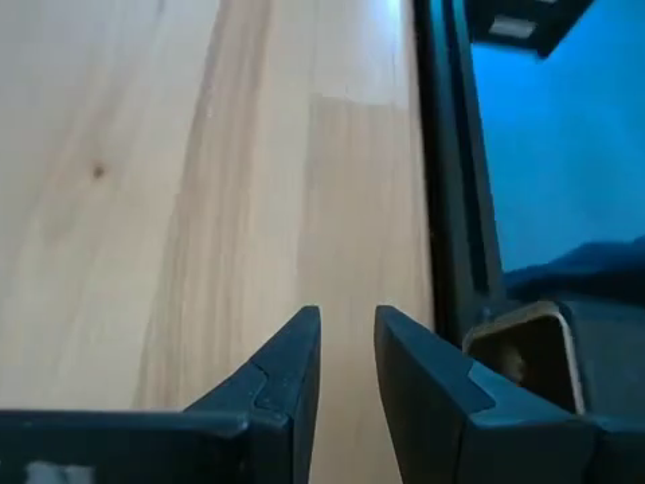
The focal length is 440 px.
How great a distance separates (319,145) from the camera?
0.19 meters

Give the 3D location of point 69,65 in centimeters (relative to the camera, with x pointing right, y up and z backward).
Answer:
(-10.7, 7.5, -17.9)

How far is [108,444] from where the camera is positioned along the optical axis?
3.5cm

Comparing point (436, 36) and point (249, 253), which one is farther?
point (436, 36)

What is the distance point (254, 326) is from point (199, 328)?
19 millimetres

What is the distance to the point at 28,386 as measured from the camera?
0.13 metres

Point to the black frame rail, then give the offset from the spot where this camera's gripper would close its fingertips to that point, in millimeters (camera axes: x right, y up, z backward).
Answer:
(449, 202), offset (47, 37, -74)

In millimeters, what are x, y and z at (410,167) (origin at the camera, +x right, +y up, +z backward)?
(38, 32, -192)

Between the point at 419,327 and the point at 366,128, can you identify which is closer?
the point at 419,327

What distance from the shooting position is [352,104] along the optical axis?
0.20 metres

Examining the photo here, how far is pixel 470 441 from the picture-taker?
0.185ft

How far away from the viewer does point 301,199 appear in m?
0.17

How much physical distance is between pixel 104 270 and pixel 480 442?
134 millimetres

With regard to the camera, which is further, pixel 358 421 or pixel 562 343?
pixel 358 421

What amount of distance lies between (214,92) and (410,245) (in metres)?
0.11

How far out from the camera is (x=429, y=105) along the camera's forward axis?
0.683ft

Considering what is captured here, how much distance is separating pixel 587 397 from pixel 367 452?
6.8 centimetres

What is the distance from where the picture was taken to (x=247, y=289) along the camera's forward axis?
154 millimetres
